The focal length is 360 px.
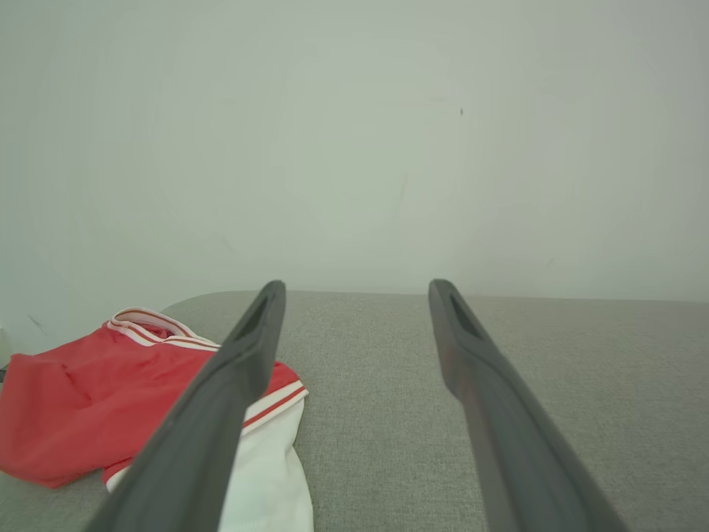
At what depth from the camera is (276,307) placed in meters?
0.097

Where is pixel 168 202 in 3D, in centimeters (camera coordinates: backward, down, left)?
(-64.7, -11.3, 33.1)

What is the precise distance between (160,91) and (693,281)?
0.975 meters

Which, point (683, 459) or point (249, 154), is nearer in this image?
point (683, 459)

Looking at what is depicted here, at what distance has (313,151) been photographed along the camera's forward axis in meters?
0.602

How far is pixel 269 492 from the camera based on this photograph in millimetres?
219

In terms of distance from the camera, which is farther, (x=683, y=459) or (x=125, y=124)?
(x=125, y=124)

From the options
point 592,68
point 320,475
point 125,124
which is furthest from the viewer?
point 125,124

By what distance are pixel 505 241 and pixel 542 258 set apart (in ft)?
0.243

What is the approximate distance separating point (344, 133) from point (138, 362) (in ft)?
1.458

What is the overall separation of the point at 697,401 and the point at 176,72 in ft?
2.533

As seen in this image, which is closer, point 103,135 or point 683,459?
point 683,459

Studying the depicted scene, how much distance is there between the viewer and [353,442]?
10.44 inches

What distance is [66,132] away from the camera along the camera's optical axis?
2.037ft

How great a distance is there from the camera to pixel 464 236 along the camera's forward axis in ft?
2.069

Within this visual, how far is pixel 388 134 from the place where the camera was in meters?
0.586

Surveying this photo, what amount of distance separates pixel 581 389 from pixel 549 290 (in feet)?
1.243

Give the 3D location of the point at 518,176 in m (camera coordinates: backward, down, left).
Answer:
(-0.593, -0.145, -0.270)

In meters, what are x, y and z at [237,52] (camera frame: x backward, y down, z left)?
(-0.564, -0.330, 0.179)

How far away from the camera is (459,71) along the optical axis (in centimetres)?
55.2

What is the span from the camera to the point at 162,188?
2.100 feet

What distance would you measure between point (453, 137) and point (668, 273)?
0.458 m

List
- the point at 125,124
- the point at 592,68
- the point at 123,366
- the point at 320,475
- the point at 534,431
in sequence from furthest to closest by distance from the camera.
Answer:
1. the point at 125,124
2. the point at 592,68
3. the point at 123,366
4. the point at 320,475
5. the point at 534,431
